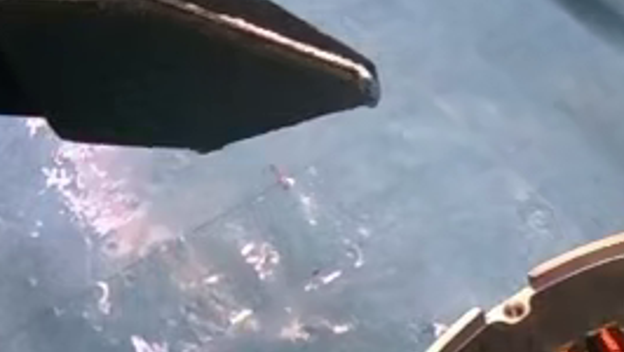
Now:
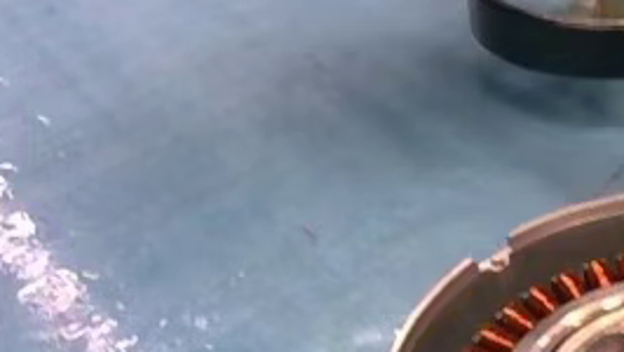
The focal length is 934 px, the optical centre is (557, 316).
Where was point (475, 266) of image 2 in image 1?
[482, 318]
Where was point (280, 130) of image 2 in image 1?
hidden
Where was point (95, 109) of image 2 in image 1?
out of view
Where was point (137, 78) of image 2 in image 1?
out of view
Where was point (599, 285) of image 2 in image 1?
out of view
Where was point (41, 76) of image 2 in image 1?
out of view
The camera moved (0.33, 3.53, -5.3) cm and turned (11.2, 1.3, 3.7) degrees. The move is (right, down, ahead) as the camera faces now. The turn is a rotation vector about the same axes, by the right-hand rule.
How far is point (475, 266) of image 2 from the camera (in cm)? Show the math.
Match in image 1: (482, 318)
Lens distortion: small
Corrected for the turn = (482, 318) rotated by (-11.2, -1.3, -3.7) degrees = (465, 509)
Parallax in y = 509 - 266 = 243 px
Pixels from centre = 509 - 316 = 193 px
Depth = (focal length × move down - pixels from centre × move ahead) / parallax = (934 × 3.53 - 193 × (-5.3)) / 243 = (3297.02 - (-1022.9)) / 243 = 4319.92 / 243 = 17.8 cm
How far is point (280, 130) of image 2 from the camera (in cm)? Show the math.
Match in image 1: hidden, so can't triangulate
Depth by eye ≈ 28.4 cm
